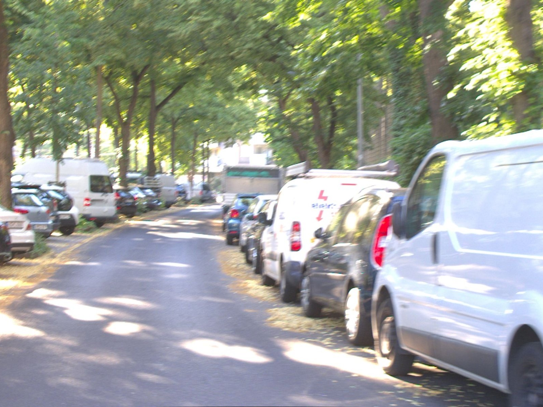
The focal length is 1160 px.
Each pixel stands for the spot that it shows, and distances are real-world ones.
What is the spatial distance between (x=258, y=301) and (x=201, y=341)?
4772 mm

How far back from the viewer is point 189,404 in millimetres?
8591

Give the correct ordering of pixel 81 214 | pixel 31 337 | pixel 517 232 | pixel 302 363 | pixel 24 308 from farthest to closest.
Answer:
pixel 81 214
pixel 24 308
pixel 31 337
pixel 302 363
pixel 517 232

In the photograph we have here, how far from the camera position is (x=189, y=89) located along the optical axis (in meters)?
68.3

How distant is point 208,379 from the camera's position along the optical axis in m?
9.88

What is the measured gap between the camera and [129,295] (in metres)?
17.9

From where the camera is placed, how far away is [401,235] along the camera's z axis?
9.31 meters

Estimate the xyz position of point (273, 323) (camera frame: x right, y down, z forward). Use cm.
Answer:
(2, 146, 1425)

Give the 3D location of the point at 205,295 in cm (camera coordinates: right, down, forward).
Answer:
(-101, 140, 1782)

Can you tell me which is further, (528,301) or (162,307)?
(162,307)

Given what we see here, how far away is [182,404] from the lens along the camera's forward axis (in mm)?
8724

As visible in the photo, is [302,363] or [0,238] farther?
[0,238]

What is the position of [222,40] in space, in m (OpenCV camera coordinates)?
(-2.20, -7.27, 52.21)

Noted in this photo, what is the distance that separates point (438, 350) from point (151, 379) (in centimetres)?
257

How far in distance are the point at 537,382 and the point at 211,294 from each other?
11.4 metres

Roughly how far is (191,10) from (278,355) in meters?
34.6

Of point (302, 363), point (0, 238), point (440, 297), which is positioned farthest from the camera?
point (0, 238)

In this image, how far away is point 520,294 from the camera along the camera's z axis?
23.4 ft

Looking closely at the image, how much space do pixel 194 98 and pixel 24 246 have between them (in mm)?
48783

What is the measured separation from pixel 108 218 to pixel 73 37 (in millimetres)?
9161

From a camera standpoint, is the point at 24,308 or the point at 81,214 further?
the point at 81,214

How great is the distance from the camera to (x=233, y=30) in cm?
4312

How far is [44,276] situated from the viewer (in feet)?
71.8
